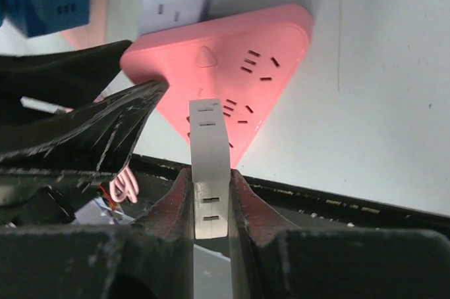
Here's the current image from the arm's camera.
Question: The white square plug adaptor @ (211, 170) width (inches)?
Answer: 0.6 inches

Question: Estimate the physical length of the white square plug adaptor @ (211, 170) from the picture. (Unit: inches)
Answer: 2.8 inches

Question: which one closer to camera, the coral triangular power strip or the white square plug adaptor @ (211, 170)?
Answer: the white square plug adaptor

Question: how far is it the white square plug adaptor @ (211, 170) to the coral triangular power strip @ (228, 58)
(Unit: inches)
Answer: 3.6 inches

